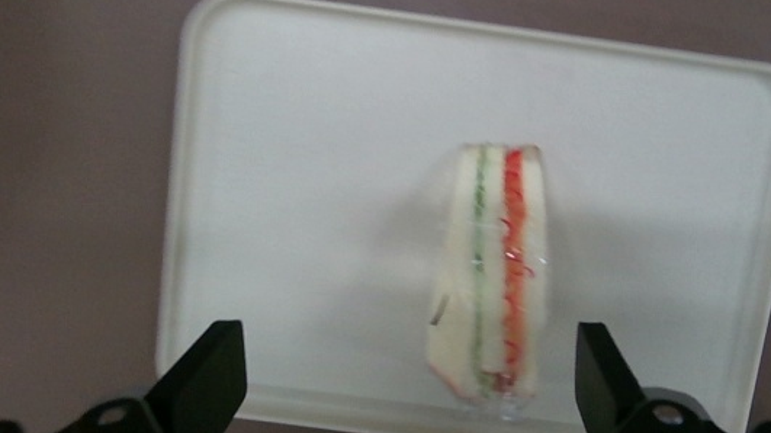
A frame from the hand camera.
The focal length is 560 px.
Question: Should the robot plan a narrower path for the cream tray at pixel (309, 202) than for the sandwich at pixel (495, 265)?
[A] no
[B] yes
Answer: [A] no

Question: In the sentence 'the sandwich at pixel (495, 265) is ___ than the cream tray at pixel (309, 202)', which word makes the sentence false, bigger or smaller?
[A] smaller
[B] bigger
Answer: [B] bigger

